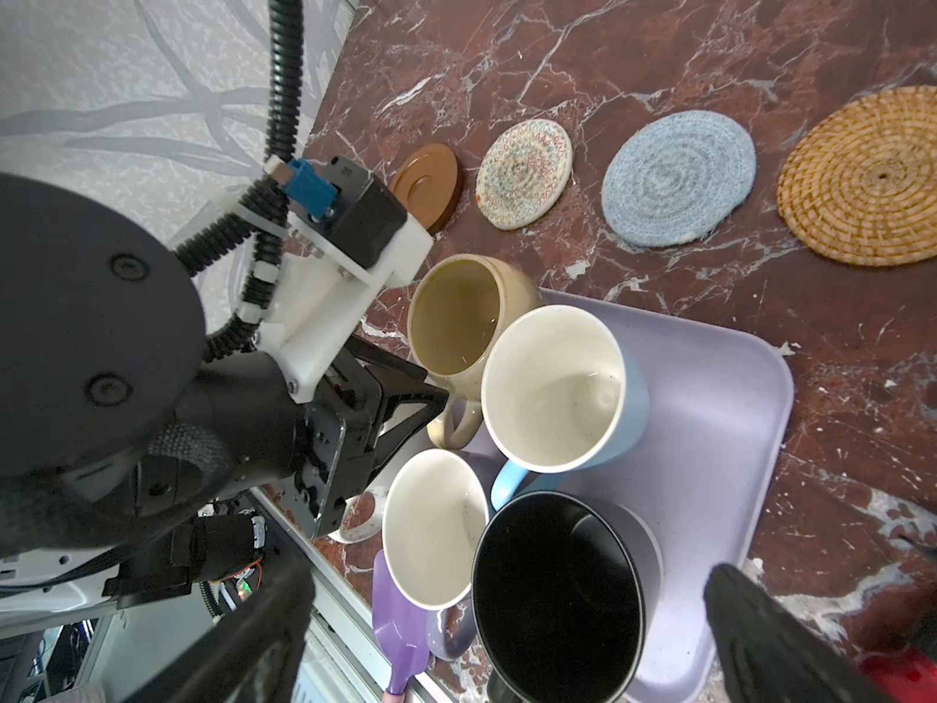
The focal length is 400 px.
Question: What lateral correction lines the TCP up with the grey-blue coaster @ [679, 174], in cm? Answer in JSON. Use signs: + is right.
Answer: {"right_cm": 14}

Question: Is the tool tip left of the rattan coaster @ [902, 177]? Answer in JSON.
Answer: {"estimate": true}

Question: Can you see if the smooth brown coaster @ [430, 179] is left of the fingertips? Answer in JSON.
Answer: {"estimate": true}

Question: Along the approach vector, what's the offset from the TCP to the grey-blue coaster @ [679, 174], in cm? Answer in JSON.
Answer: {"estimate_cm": 26}

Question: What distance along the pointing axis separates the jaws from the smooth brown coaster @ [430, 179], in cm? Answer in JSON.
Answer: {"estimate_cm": 43}

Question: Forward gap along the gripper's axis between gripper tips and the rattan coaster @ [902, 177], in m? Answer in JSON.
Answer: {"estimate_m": 0.19}

